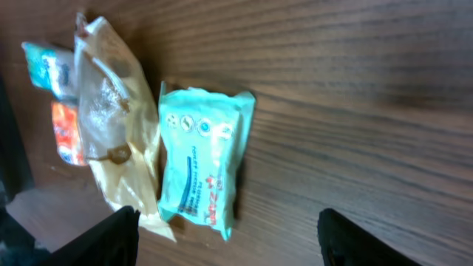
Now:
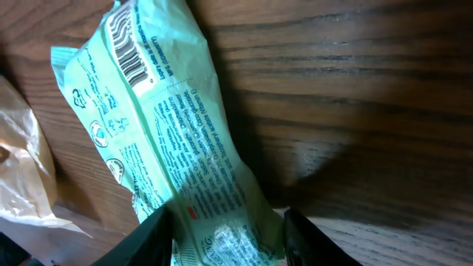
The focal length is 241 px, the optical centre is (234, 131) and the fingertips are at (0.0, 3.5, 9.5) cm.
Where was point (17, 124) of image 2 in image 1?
[146, 134]
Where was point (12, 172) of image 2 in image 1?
[130, 172]
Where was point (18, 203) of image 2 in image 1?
[133, 201]
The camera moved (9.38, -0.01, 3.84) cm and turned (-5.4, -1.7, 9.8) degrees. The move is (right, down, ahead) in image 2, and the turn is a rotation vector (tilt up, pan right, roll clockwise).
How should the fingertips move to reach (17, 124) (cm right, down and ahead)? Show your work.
Same point in image 1: (146, 134)
Lens distortion: small
Without the rotation = (146, 134) rotated by (5.4, 1.7, -9.8) degrees = (154, 126)
Parallax in x = 154 − 17 = 137 px
Pixels from centre = 154 − 234 = -80 px
Depth = (focal length × move right − pixels from centre × move ahead) ÷ parallax = (241 × 9.38 − (-80) × 3.84) ÷ 137 = (2260.58 − (-307.2)) ÷ 137 = 2567.78 ÷ 137 = 18.7 cm
Right of the camera ≈ -17.1 cm
Down from the camera ≈ -0.6 cm
Offset = (right, down, depth) − fingertips = (-17.1, -0.6, 18.7) − (0.0, 3.5, 9.5) = (-17.1, -4.1, 9.2) cm
Would closing now pinch that exact spot? no
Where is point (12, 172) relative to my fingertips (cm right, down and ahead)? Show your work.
Same point in image 1: (130, 172)
Lens distortion: small
Without the rotation = (130, 172) rotated by (5.4, 1.7, -9.8) degrees = (146, 165)
Parallax in x = 146 − 12 = 134 px
Pixels from centre = 146 − 234 = -88 px
Depth = (focal length × move right − pixels from centre × move ahead) ÷ parallax = (241 × 9.38 − (-88) × 3.84) ÷ 134 = (2260.58 − (-337.92)) ÷ 134 = 2598.5 ÷ 134 = 19.4 cm
Right of the camera ≈ -18.1 cm
Down from the camera ≈ 3.3 cm
Offset = (right, down, depth) − fingertips = (-18.1, 3.3, 19.4) − (0.0, 3.5, 9.5) = (-18.1, -0.2, 9.9) cm
Would closing now pinch that exact spot? no
